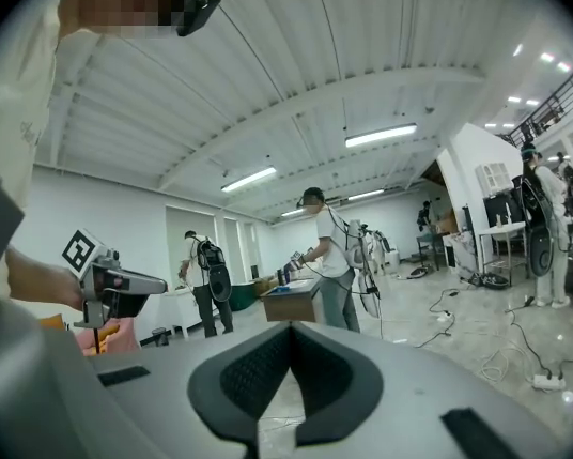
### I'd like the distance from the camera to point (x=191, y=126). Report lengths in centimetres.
182 centimetres

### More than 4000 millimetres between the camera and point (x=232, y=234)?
yes

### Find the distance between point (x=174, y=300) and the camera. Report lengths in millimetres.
2279 millimetres

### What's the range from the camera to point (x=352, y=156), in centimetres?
339 centimetres

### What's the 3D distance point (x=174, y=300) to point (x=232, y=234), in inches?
112 inches

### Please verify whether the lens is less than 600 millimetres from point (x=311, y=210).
no

